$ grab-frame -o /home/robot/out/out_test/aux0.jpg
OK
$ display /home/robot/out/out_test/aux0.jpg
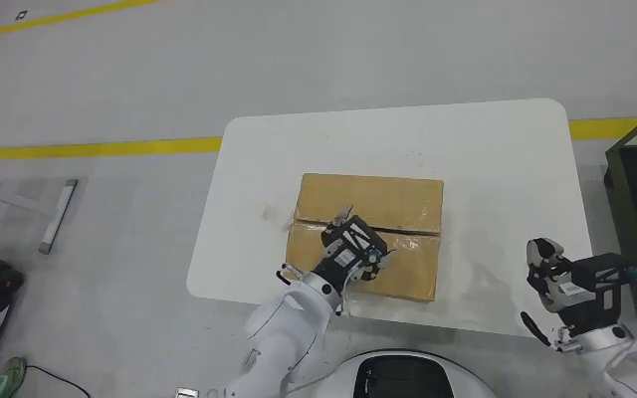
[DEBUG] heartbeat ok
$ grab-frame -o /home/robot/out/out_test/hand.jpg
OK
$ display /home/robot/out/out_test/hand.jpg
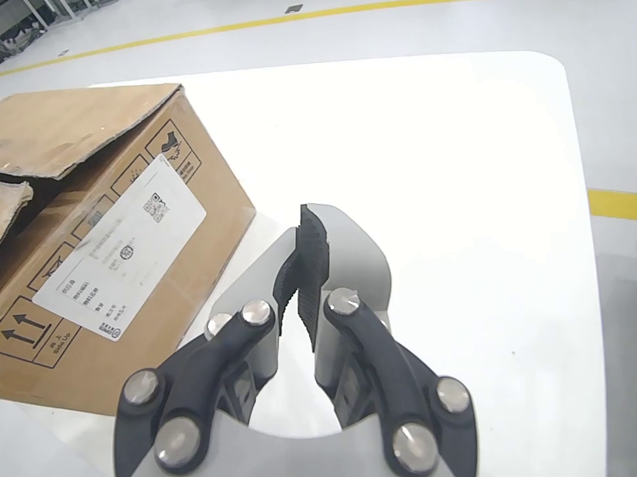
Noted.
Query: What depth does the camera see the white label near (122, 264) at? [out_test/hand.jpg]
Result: 22.5 cm.
